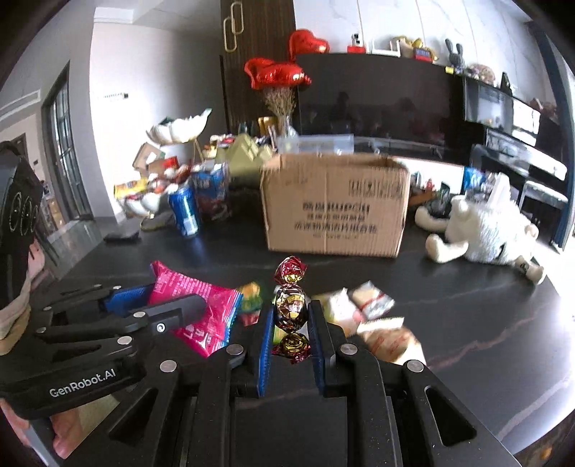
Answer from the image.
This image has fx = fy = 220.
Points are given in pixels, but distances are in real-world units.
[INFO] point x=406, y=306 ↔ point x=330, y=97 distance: 64.1 inches
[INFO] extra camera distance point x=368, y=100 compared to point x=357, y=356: 48.6 inches
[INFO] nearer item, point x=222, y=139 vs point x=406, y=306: point x=406, y=306
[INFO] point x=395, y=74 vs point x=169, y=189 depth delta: 26.0 inches
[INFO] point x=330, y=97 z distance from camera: 53.6 inches
